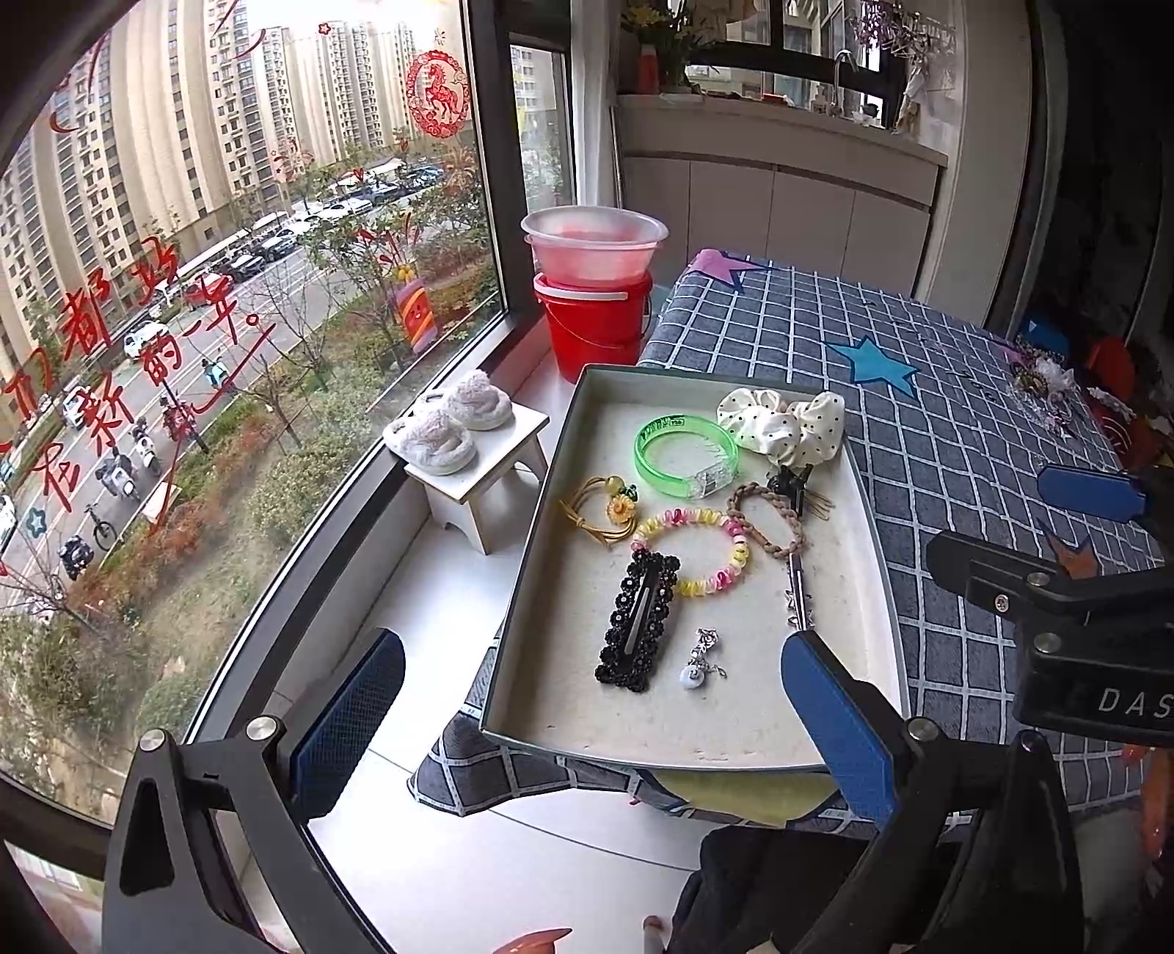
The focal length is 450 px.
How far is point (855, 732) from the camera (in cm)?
6.9
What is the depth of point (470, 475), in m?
0.86
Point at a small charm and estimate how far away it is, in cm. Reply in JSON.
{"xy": [698, 667], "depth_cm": 22.3}
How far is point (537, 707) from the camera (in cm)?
21.9
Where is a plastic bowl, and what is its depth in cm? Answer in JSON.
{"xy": [585, 246], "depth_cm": 96.9}
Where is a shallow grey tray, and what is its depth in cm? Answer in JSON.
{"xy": [548, 704], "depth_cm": 22.0}
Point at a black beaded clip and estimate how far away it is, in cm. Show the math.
Position in the image: (646, 591)
Opposite edges: (613, 612), (664, 627)
Apparent size = sqrt((664 - 613)**2 + (627 - 612)**2) = 53 px
Actual size ~ 2.9 cm
Depth = focal length * actual size / apparent size = 450 * 2.9 / 53 = 24.6 cm
